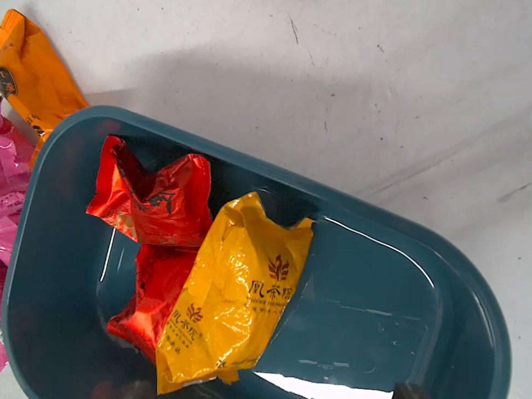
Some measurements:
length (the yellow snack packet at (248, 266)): 9 centimetres
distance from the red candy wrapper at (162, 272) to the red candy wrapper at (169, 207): 4 centimetres
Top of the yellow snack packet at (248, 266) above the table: 5 centimetres
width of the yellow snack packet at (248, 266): 5 centimetres
